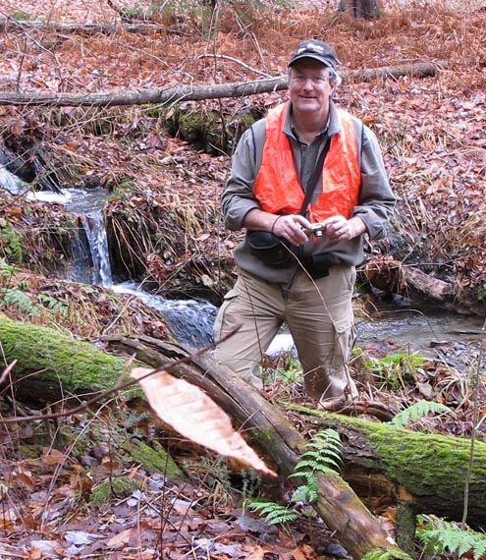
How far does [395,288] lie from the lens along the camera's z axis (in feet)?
31.9

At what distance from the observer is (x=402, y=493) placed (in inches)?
138

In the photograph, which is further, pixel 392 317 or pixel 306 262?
pixel 392 317

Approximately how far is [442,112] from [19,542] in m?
10.6

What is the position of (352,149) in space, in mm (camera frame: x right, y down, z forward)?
(663, -784, 4597)

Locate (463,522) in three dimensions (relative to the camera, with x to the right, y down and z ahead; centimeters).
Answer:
(92, 101, 317)

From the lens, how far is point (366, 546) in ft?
10.4

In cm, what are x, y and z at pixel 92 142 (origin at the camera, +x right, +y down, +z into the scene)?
(-208, -189, 1059)

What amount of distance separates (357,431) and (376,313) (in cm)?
560

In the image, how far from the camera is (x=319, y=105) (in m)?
4.53

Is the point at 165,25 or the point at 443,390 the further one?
the point at 165,25

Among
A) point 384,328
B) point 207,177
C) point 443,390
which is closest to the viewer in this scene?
point 443,390

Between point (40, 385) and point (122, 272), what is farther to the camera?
point (122, 272)

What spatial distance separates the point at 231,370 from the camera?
4.00 m

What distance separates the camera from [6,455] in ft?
13.4

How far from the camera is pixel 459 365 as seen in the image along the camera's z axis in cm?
754

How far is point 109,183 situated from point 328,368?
18.6 feet

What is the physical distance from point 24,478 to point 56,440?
56cm

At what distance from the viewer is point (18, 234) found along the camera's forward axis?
799cm

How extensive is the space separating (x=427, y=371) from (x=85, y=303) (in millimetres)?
3227

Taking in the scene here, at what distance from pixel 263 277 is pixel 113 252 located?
4.67m

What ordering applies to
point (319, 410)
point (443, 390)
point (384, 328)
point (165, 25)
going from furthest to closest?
1. point (165, 25)
2. point (384, 328)
3. point (443, 390)
4. point (319, 410)

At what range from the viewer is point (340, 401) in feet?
14.7
